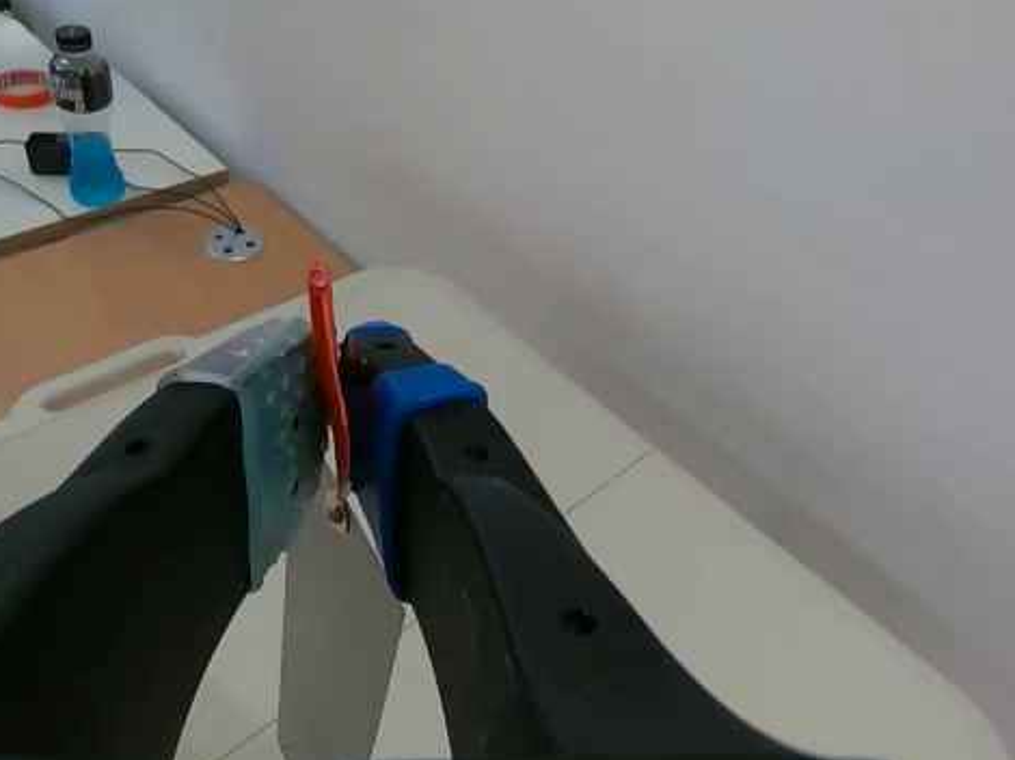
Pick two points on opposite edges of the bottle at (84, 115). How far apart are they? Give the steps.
True size: about 22.7 cm
Edges: (74, 27), (96, 205)
Apparent size = sqrt((96 - 74)^2 + (205 - 27)^2) = 179 px
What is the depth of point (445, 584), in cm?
8.6
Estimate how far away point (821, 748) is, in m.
0.450
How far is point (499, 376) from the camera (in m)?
0.633
